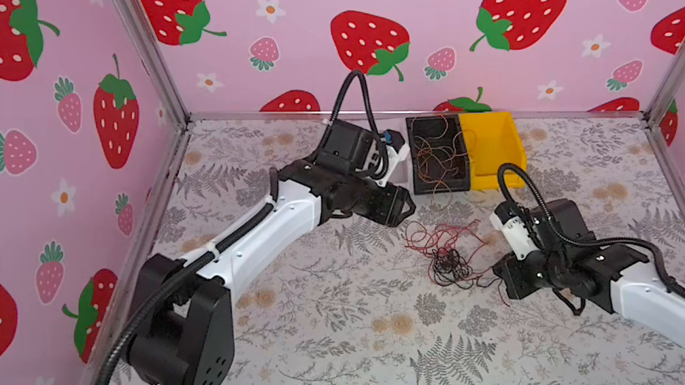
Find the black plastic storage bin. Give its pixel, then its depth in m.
(452, 149), 1.098 m
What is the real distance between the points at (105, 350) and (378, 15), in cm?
84.1
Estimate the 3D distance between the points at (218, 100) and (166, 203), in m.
0.292
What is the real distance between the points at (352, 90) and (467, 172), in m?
0.421
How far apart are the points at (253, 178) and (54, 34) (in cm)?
45.8
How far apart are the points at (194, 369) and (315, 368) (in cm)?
43.5
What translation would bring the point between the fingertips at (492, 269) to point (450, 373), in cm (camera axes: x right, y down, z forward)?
-7.7, 17.4, -2.5
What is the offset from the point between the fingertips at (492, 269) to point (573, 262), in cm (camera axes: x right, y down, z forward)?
6.9, -5.1, -20.3
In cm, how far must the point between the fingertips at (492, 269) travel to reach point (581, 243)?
22.6
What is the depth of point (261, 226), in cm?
54.8
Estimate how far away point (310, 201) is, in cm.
60.1
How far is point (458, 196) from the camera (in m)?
1.074
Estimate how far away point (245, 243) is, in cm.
52.2
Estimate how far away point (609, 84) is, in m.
1.208
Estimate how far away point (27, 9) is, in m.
0.762
